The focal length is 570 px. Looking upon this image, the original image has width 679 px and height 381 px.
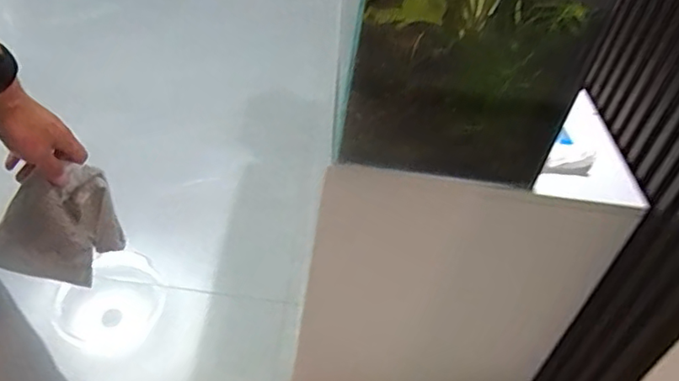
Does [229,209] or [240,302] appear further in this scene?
[229,209]

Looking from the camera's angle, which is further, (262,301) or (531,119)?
(262,301)

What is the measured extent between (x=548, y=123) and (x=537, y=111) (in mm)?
22

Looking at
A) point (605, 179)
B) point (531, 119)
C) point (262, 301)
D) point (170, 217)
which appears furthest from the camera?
point (170, 217)

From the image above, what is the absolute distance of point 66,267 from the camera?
2.410 feet

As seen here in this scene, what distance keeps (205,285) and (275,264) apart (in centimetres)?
21.2

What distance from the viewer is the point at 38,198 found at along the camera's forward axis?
69.5 cm

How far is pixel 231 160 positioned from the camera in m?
1.958

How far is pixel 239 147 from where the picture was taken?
6.610ft

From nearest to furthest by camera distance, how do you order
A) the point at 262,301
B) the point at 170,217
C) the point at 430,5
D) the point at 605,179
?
the point at 605,179
the point at 430,5
the point at 262,301
the point at 170,217

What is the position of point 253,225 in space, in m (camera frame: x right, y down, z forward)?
(-0.268, 0.111, 1.784)

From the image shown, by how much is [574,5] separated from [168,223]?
137.7cm

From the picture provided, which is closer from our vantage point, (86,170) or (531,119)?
(86,170)

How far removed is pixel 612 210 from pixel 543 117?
0.200 meters

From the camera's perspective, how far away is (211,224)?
1.766 metres

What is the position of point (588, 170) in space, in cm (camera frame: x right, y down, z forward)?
(39.3, -3.2, 92.5)

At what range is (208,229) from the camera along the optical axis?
5.759ft

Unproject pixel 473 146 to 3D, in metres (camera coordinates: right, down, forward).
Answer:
(0.198, -0.065, 0.860)

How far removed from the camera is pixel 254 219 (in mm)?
1803

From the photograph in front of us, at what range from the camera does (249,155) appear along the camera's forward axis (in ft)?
6.471

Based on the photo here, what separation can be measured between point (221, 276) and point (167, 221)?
0.281 m

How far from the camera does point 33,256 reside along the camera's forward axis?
2.312 ft

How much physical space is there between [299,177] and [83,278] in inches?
47.17
